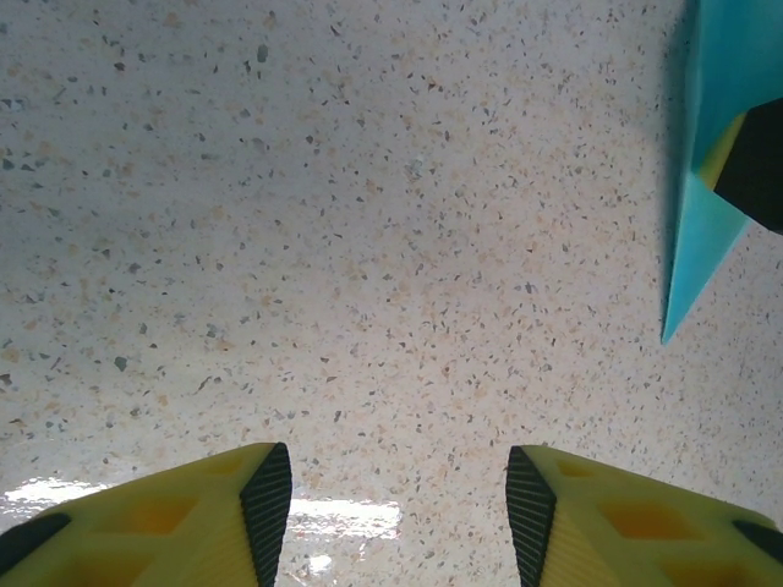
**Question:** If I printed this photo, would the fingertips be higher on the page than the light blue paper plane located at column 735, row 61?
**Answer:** No

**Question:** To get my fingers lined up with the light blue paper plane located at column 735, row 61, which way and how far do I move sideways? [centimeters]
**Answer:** 16.6 cm right

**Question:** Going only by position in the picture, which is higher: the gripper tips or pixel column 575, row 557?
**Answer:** The gripper tips

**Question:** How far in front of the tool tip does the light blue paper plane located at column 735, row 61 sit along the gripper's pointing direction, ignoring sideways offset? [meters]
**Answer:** Roughly 0.196 m

